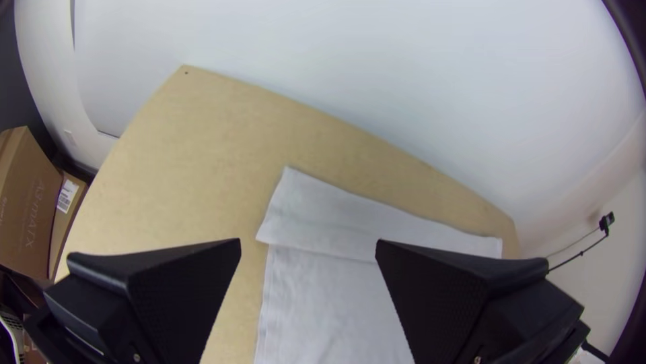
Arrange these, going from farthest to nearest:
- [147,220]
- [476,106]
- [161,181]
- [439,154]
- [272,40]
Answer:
[439,154] → [476,106] → [272,40] → [161,181] → [147,220]

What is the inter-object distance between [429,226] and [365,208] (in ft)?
0.547

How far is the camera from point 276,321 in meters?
0.239

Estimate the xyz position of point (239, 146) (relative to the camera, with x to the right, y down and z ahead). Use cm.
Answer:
(-10.4, -5.8, 33.9)

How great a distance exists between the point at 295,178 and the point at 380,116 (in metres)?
0.252

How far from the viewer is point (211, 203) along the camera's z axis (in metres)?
0.281

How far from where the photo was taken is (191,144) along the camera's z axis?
308 mm

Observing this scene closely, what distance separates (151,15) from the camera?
0.282 metres

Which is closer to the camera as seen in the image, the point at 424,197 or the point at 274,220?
the point at 274,220

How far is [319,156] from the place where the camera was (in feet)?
1.296

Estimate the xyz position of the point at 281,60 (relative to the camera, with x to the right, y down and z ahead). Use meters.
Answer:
(-0.049, -0.228, 0.382)

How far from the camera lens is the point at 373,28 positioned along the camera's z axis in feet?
1.021

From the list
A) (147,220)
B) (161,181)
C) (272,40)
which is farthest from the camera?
(272,40)

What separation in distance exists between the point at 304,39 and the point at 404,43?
17.5 centimetres

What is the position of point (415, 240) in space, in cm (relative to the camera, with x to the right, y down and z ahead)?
(19.8, 10.3, 39.0)

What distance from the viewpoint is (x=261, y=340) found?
220 mm

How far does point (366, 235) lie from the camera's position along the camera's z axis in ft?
1.151

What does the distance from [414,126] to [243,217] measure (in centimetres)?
41.2

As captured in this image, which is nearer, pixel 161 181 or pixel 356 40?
pixel 161 181

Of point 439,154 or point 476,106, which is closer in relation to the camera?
point 476,106

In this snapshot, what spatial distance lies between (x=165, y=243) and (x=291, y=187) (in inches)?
7.57

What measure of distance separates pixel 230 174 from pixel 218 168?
19 mm

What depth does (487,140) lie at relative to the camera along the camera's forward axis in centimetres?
46.2
